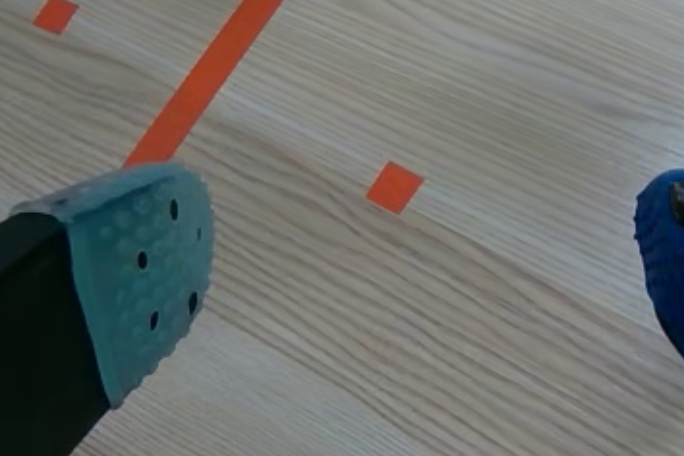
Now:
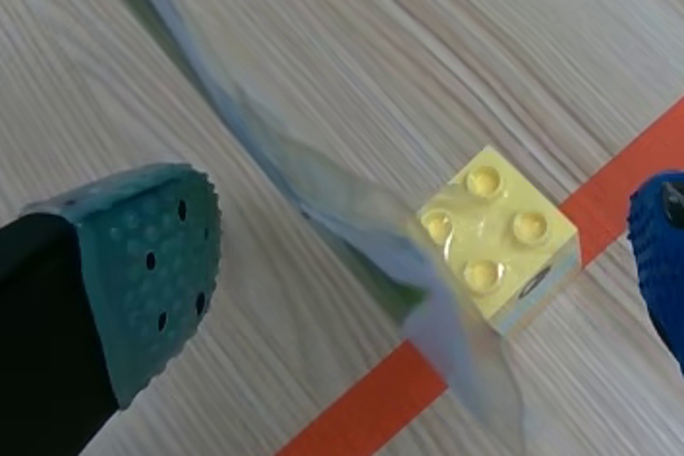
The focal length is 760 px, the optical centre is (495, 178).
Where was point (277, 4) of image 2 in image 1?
out of view
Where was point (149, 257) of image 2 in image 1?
on the gripper
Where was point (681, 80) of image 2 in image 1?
out of view
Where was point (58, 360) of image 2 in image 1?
on the gripper
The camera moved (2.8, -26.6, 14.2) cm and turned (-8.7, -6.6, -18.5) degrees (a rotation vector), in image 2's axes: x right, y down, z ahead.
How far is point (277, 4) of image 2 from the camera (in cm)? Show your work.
Same point in image 1: out of view, so can't triangulate
Depth by eye ≈ 28.3 cm
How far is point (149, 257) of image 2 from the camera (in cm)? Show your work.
Same point in image 1: it moves with the camera, so can't triangulate
Depth by eye ≈ 11.6 cm
